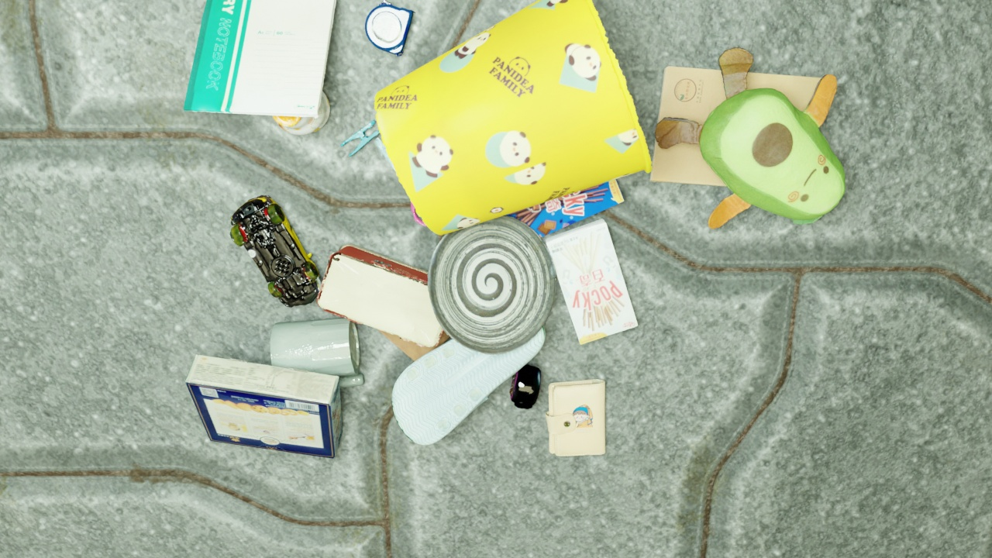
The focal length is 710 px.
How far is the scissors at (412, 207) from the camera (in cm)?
92.7
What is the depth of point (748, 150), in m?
0.836
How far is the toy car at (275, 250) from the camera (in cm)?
93.7
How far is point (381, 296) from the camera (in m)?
0.888
